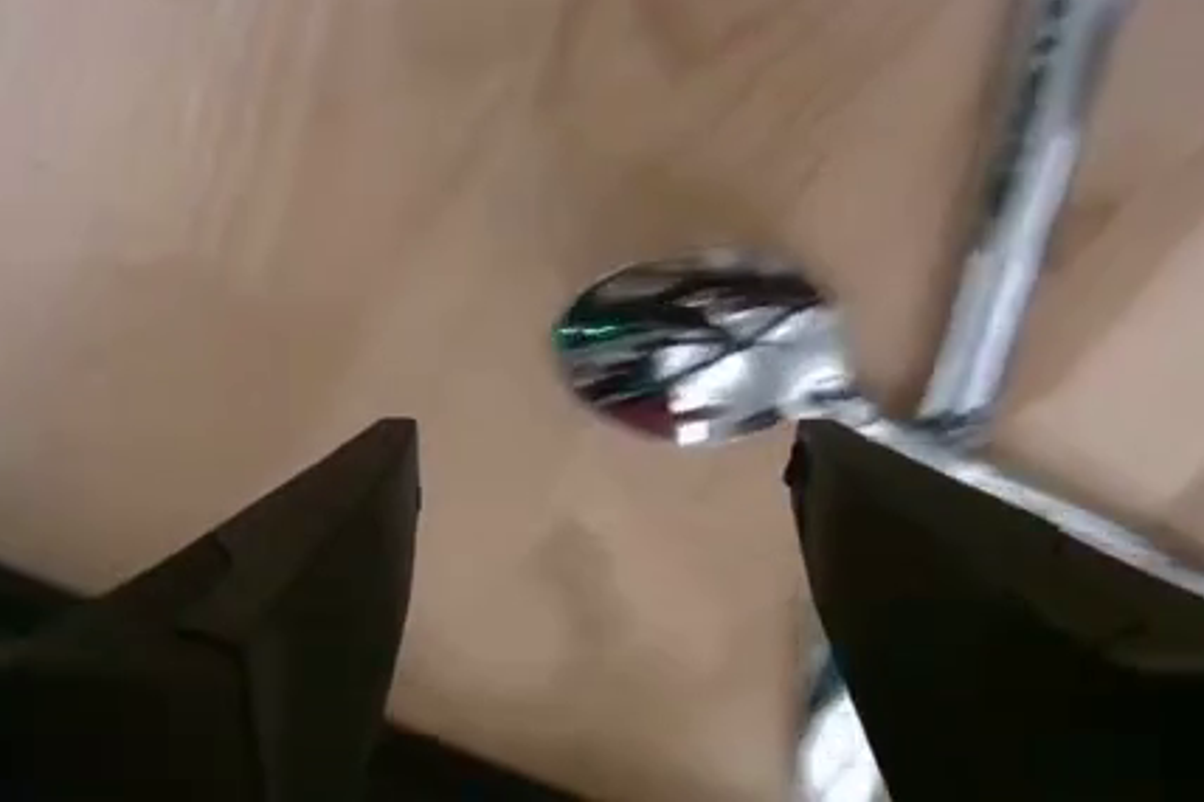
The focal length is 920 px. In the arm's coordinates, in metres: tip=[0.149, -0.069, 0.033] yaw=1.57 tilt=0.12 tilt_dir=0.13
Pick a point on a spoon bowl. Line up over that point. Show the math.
Spoon bowl: pixel (696, 347)
Going straight down, the gripper lands at: (595, 301)
Offset right in the picture ≈ 0.017 m
Offset up in the picture ≈ -0.007 m
Picture right, in the arm's axes = (cos(yaw), sin(yaw)) = (cos(1.57), sin(1.57)) = (0.001, 1.000)
Picture up, in the arm's axes = (-sin(yaw), cos(yaw)) = (-1.000, 0.001)
Move = offset right × picture right + offset up × picture up = 0.017 × (0.001, 1.000) + (-0.007) × (-1.000, 0.001) = (0.007, 0.017) m
Target = tip + move = (0.149, -0.069) + (0.007, 0.017) = (0.156, -0.052) m
Length of the move = √(0.007² + 0.017²) = 0.018 m
Lined up before moving (within 0.02 m)? 0.018 < 0.02, so yes
